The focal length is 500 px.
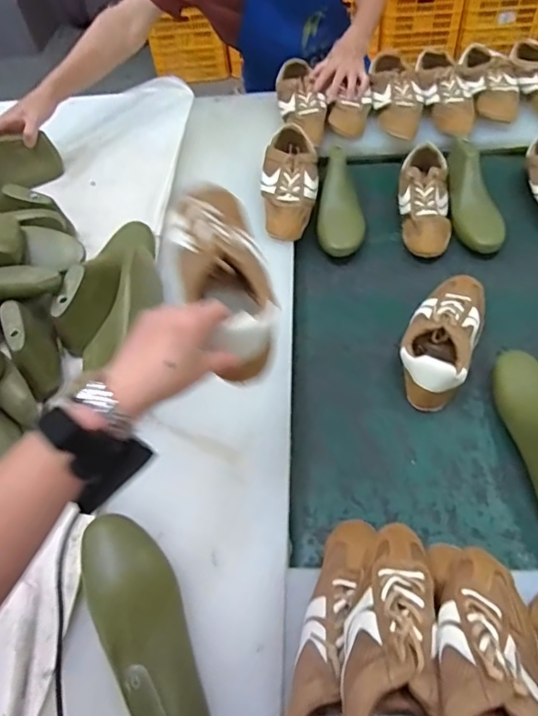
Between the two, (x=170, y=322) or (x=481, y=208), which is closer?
(x=170, y=322)

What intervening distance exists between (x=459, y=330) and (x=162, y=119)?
33.73 inches

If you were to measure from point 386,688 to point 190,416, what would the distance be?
1.329 feet

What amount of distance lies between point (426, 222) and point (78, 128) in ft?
2.854

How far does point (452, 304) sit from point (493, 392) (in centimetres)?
14.8

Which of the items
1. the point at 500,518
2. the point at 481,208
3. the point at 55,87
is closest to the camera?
the point at 500,518

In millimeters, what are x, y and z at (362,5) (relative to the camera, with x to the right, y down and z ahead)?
(216, -804, 1170)

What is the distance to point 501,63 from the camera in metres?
1.089

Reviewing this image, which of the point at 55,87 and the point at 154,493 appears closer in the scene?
the point at 154,493

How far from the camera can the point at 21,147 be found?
1038 mm

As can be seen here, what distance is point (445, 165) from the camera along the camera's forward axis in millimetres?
991

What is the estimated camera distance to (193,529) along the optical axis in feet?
1.970

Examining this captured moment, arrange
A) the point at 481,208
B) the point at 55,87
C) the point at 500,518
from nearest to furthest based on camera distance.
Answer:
the point at 500,518 → the point at 481,208 → the point at 55,87

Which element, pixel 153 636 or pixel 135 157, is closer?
pixel 153 636

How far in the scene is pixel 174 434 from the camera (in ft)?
2.193

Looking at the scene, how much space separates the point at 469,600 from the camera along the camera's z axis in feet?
1.406

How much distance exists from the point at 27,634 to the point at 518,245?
940mm

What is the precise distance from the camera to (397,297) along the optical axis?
2.758 feet

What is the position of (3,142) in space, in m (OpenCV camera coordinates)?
(-0.516, -0.418, 1.015)

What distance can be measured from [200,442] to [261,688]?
0.289 metres

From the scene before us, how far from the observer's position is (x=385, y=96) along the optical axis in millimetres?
1076

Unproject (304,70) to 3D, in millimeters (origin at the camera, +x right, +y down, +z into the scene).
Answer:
(81, -635, 1136)

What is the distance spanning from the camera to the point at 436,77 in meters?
1.071
